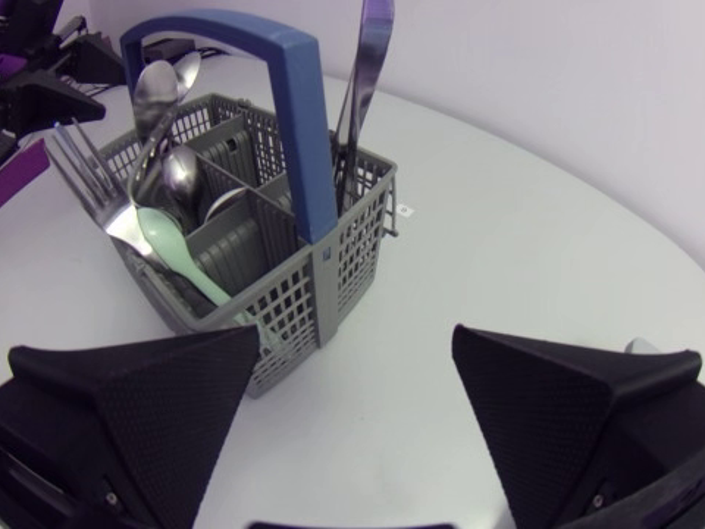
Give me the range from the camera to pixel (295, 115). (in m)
0.108 meters
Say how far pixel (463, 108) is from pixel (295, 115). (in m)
0.498 meters
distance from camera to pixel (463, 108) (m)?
0.505 meters
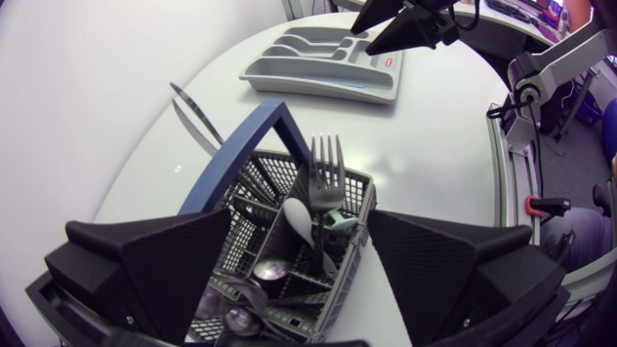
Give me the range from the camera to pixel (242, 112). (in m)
0.485 meters
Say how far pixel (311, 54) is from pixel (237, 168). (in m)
0.550 meters
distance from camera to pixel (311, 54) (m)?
0.558 meters
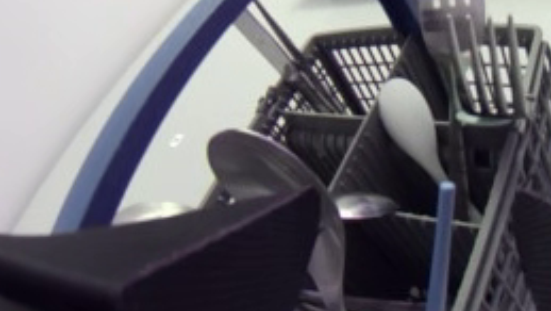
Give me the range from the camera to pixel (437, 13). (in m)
0.170 meters
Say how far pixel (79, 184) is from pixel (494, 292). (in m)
0.153 meters
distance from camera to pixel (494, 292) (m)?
0.172 meters
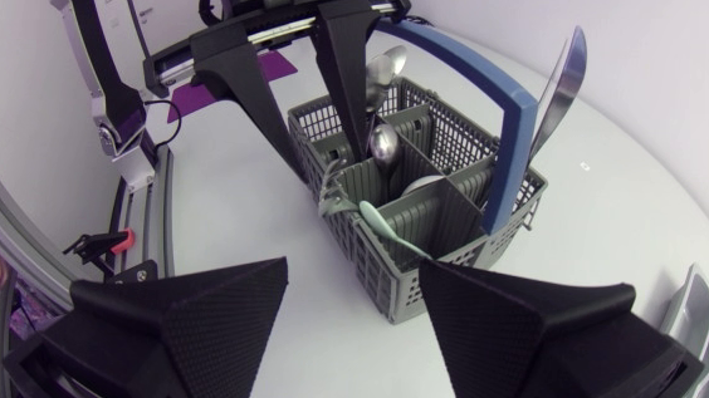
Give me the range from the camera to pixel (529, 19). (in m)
0.539 meters
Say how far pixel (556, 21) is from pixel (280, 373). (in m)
0.863 meters
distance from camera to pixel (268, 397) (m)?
0.206 meters
